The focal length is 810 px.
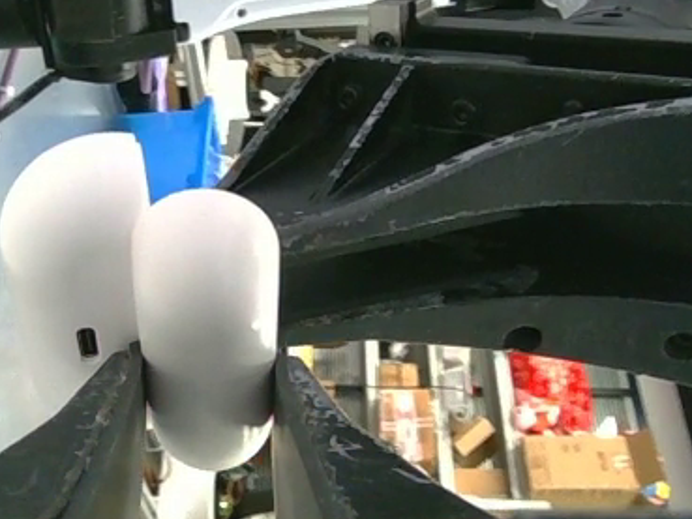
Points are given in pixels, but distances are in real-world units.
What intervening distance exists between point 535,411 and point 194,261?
432.9 cm

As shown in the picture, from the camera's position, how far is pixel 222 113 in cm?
153.9

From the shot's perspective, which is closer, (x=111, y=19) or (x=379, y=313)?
(x=379, y=313)

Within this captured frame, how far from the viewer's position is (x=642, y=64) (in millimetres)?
187

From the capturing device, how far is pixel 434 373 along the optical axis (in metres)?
4.34

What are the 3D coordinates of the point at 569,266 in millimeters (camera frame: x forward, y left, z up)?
(190, -49, -2)

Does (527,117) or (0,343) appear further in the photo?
(0,343)

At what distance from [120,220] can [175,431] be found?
3.8 cm

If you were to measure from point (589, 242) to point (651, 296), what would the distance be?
17mm

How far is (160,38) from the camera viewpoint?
0.45 m

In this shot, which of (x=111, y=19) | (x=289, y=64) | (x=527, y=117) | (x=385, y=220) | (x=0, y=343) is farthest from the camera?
(x=289, y=64)

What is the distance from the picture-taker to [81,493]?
79 mm

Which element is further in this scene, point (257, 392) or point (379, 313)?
point (379, 313)

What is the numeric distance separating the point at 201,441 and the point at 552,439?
420.5cm

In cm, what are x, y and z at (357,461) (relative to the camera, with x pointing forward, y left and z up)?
(9.3, -0.1, -2.3)

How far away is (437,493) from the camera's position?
8.6 cm

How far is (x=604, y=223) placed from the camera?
0.19 m

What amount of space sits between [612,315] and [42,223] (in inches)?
4.92

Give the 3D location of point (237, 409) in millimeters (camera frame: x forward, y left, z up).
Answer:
(134, 18, -25)

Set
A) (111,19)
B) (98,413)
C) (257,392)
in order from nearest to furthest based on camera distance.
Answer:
(98,413), (257,392), (111,19)

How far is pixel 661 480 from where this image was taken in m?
4.16

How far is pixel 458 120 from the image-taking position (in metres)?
0.19

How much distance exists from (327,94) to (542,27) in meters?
0.05
